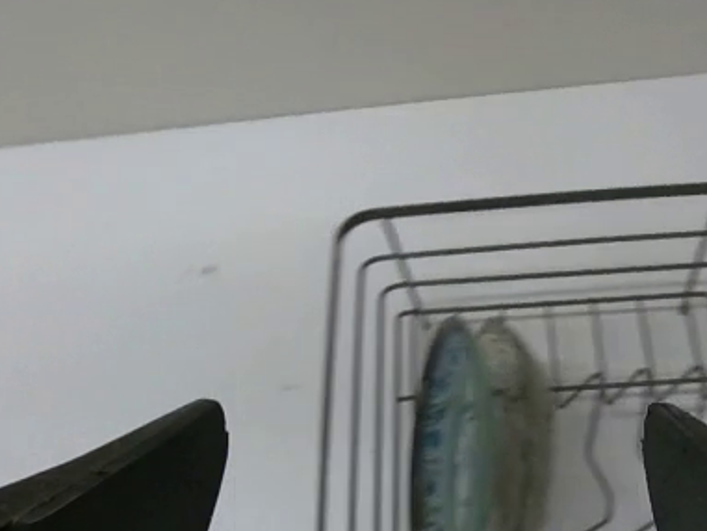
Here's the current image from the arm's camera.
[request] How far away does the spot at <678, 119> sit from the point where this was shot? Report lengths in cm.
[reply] around 55.1 centimeters
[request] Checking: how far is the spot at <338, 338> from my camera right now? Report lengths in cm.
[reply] around 51.7 centimeters
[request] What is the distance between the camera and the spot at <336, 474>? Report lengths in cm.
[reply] around 46.7 centimeters
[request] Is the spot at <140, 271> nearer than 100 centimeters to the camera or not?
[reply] yes
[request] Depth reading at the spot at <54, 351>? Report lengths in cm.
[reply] around 56.3 centimeters
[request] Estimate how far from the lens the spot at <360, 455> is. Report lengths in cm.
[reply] around 46.9 centimeters
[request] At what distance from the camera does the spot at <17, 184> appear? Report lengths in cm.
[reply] around 65.8 centimeters
